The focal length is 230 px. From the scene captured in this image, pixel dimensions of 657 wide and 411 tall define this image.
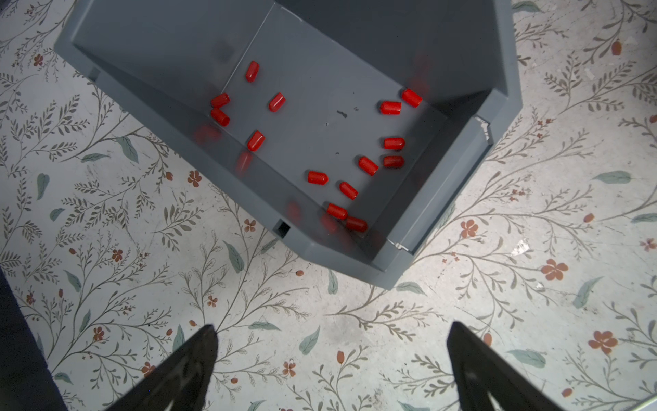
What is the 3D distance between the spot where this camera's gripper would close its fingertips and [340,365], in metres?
0.160

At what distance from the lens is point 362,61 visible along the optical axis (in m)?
0.219

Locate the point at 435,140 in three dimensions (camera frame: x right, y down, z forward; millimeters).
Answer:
(91, -52, 197)

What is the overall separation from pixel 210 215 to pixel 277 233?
0.168m

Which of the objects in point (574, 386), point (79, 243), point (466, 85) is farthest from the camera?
point (79, 243)

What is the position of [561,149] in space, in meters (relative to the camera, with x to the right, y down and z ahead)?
(0.197, -0.044, 0.194)

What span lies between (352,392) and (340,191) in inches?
7.12

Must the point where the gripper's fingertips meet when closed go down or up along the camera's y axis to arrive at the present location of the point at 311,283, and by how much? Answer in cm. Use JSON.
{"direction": "down", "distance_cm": 2.2}

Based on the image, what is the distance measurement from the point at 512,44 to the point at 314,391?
296mm

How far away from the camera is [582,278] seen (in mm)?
191

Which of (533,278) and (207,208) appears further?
(207,208)

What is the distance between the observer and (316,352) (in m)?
0.227

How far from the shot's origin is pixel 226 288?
0.243m

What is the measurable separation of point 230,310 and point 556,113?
1.143 feet

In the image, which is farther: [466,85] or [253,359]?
[253,359]

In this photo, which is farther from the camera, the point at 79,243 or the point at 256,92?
the point at 79,243

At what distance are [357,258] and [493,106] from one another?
0.125 metres

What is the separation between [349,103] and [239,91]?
11.4 cm

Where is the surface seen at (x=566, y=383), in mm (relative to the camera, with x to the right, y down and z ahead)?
(199, 140, 193)

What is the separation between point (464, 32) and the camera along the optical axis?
128 millimetres

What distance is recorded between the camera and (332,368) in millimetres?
225

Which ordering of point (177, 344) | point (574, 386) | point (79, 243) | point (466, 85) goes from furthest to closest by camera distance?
point (79, 243) > point (177, 344) > point (574, 386) > point (466, 85)

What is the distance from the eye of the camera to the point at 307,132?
0.743ft

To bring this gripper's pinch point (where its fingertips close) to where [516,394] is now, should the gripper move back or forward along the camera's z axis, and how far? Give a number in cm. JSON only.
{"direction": "back", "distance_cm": 3.5}

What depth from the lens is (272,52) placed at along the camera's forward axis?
23.3cm

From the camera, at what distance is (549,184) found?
0.196 m

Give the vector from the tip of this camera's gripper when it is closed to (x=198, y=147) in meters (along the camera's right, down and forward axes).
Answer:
(-0.068, -0.079, 0.026)
